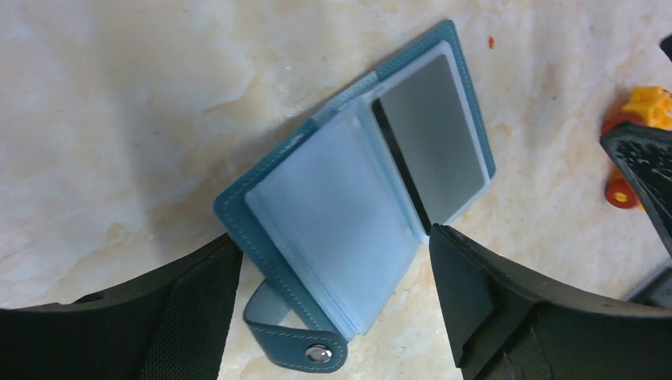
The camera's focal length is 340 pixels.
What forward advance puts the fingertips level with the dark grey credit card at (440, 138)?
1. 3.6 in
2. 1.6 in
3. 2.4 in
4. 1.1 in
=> 3.
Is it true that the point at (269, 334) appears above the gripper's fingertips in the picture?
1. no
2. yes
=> 1.
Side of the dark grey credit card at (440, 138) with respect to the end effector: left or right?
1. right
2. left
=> 1.
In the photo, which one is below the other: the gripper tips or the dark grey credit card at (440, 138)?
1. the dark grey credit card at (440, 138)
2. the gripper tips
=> 2.
